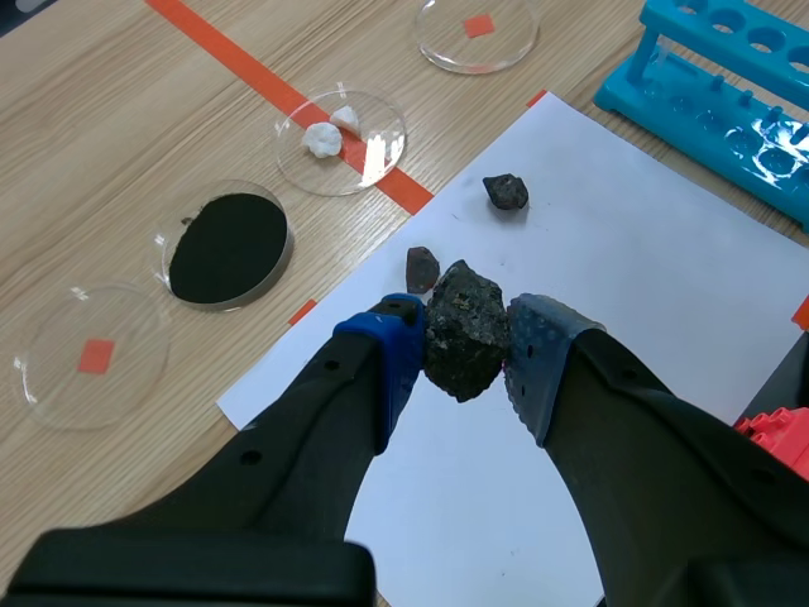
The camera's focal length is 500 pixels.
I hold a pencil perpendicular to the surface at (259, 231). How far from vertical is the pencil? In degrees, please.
5
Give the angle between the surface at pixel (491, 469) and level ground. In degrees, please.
0
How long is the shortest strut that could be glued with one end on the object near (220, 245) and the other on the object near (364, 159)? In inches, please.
0.6
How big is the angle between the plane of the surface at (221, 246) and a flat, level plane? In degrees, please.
3
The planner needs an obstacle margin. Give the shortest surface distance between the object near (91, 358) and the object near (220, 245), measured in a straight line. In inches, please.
0.4
